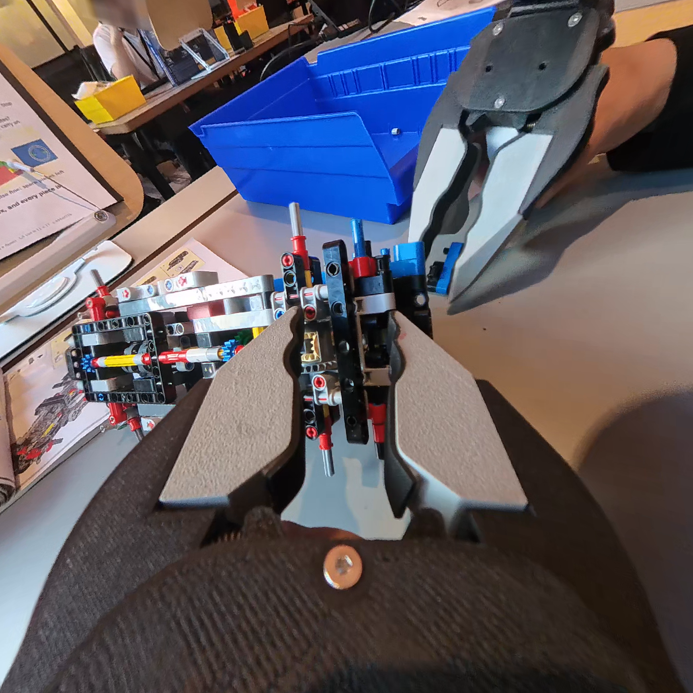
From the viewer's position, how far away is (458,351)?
202 mm

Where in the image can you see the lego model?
(221,325)

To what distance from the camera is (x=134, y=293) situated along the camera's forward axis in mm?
189

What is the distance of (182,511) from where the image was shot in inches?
2.43

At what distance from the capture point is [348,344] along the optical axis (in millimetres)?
137

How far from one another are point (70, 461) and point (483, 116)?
1.227 feet

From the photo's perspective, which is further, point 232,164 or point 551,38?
point 232,164

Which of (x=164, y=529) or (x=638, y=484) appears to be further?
(x=638, y=484)

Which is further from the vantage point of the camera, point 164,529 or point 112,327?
point 112,327

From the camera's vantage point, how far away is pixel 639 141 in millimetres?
226

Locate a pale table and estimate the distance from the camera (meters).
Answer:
[584,333], 0.183 meters

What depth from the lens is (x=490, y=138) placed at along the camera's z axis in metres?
0.20

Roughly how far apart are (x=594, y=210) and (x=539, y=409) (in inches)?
6.95

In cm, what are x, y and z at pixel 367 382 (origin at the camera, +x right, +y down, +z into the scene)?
(1.0, 1.6, 14.4)

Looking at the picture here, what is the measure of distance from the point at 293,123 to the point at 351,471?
0.28 meters

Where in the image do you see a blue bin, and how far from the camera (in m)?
(316,160), 0.296 m

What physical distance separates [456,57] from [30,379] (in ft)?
1.81

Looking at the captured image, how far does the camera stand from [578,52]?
0.16 metres

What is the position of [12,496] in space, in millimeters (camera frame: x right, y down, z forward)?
(-243, 109, 235)

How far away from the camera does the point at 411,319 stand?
158 mm
